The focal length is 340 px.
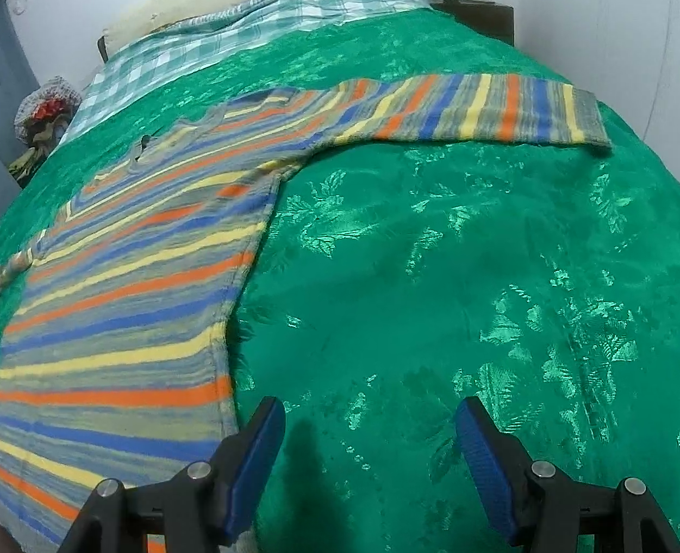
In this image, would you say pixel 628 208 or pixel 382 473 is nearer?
pixel 382 473

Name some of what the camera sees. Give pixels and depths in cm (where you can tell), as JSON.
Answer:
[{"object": "checked sheet", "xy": [234, 35]}, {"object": "green bedspread", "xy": [472, 297], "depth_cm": 14.7}, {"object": "striped sweater", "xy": [135, 291], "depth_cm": 21.1}]

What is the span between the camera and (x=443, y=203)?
186 millimetres

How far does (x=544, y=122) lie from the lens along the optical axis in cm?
20.6

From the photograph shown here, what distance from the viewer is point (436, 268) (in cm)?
16.1

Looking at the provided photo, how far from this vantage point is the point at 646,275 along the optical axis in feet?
0.399

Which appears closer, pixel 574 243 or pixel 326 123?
pixel 574 243

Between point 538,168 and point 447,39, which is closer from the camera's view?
point 538,168

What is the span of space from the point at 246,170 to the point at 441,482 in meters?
0.259

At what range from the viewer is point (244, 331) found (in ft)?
0.549

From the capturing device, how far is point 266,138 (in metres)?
0.301

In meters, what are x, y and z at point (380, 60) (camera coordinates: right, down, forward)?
(0.048, -0.299, 0.386)

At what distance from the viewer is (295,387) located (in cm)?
14.2

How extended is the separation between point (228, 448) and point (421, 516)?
0.075 m

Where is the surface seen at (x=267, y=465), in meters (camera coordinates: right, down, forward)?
(-0.024, 0.058, 0.090)

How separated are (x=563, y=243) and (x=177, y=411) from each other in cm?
22.3

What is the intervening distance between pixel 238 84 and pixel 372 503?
0.629m

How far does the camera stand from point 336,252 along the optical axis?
183 mm
